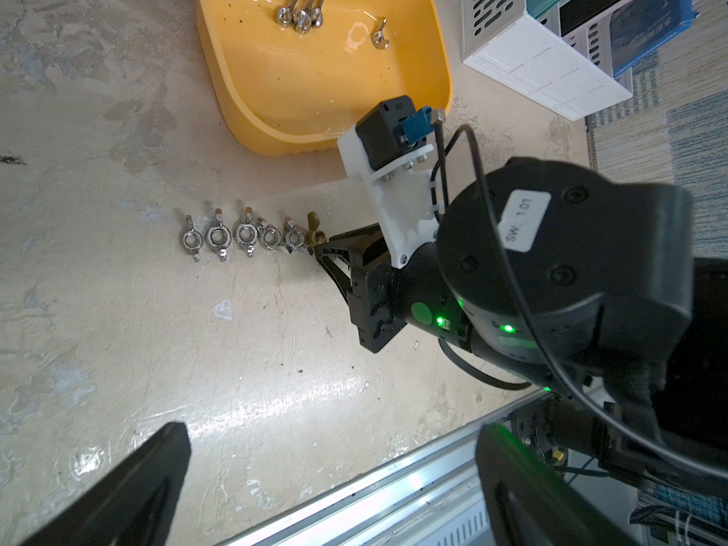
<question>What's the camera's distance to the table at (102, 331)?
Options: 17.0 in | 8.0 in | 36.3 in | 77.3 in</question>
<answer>8.0 in</answer>
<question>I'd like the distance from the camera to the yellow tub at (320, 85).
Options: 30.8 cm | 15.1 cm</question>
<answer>30.8 cm</answer>
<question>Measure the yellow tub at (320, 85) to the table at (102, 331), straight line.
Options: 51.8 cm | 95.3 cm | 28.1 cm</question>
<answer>28.1 cm</answer>
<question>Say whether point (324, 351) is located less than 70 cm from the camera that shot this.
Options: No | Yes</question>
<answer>Yes</answer>
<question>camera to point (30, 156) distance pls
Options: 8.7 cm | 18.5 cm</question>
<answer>18.5 cm</answer>
